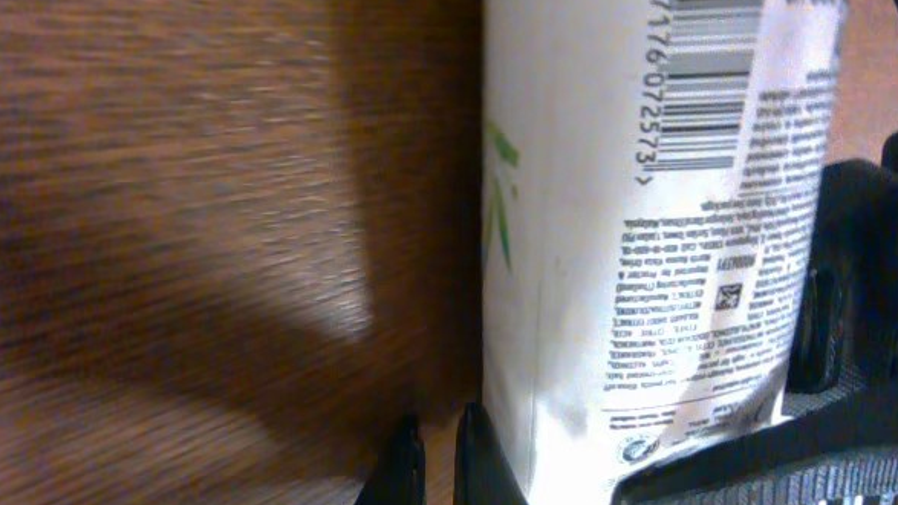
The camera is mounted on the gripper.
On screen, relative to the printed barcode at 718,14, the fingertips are lower.
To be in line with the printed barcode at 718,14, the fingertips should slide 3.9 cm right.
